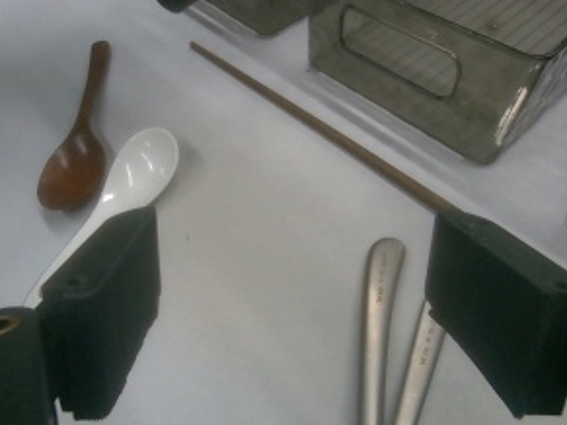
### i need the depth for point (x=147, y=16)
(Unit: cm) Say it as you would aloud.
thirty-seven centimetres

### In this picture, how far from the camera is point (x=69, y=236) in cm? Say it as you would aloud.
twenty-four centimetres

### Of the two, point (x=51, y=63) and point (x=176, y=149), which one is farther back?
point (x=51, y=63)

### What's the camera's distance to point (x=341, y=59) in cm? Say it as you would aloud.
twenty-nine centimetres

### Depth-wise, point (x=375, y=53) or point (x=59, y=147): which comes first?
point (x=59, y=147)

